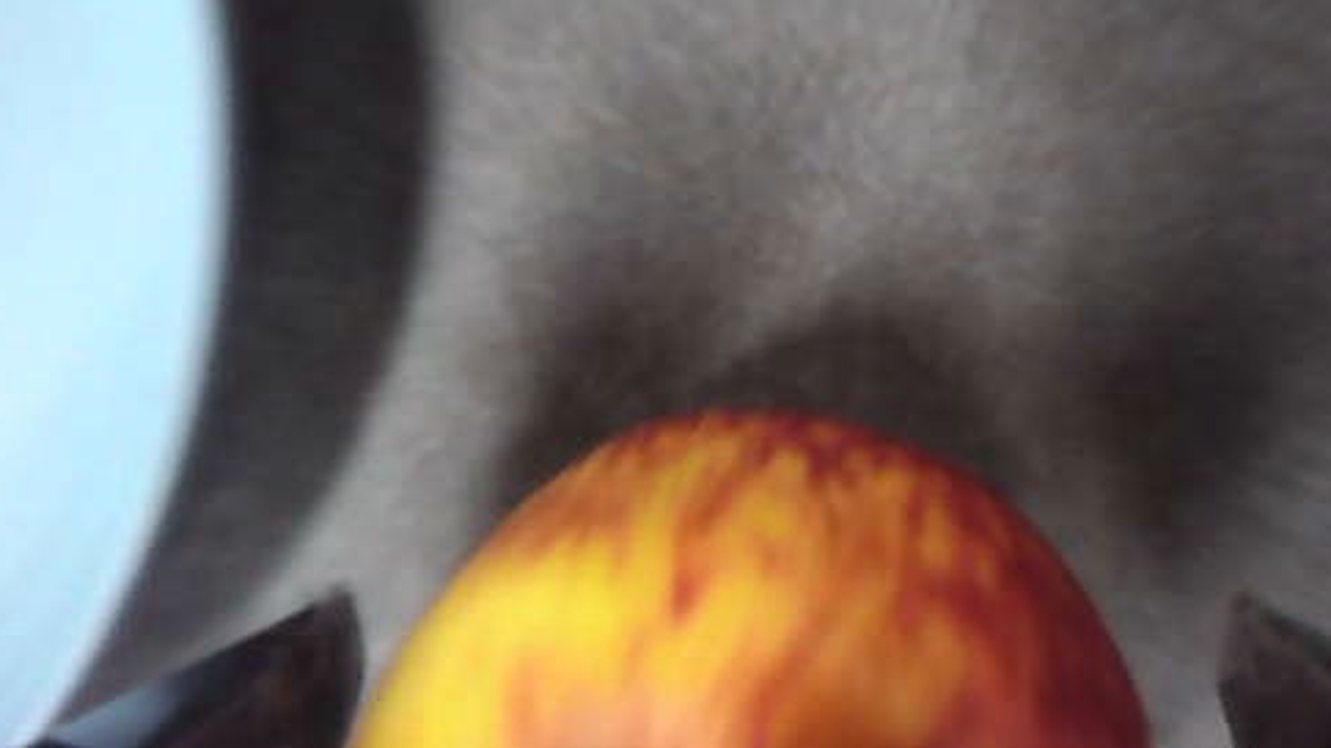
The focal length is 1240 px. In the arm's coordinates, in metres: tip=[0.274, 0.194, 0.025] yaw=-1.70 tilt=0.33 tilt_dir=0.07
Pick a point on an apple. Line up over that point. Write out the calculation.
Apple: pixel (765, 694)
Spot straight below the gripper: (796, 629)
Offset right in the image: about 0.001 m
Offset up in the image: about 0.007 m (as if seen from straight overhead; perspective puts the point's pixel below the landing spot)
Image right, in the arm's axes = (cos(yaw), sin(yaw)) = (cos(-1.70), sin(-1.70)) = (-0.129, -0.992)
Image up, in the arm's axes = (-sin(yaw), cos(yaw)) = (0.992, -0.129)
Move = offset right * image right + offset up * image up = 0.001 * (-0.129, -0.992) + 0.007 * (0.992, -0.129) = (0.007, -0.002) m
New position = tip + move = (0.274, 0.194) + (0.007, -0.002) = (0.281, 0.192) m
Length of the move = sqrt(0.007^2 + (-0.002)^2) = 0.007 m
Lined up already (within 0.02 m)? 0.007 < 0.02, so yes
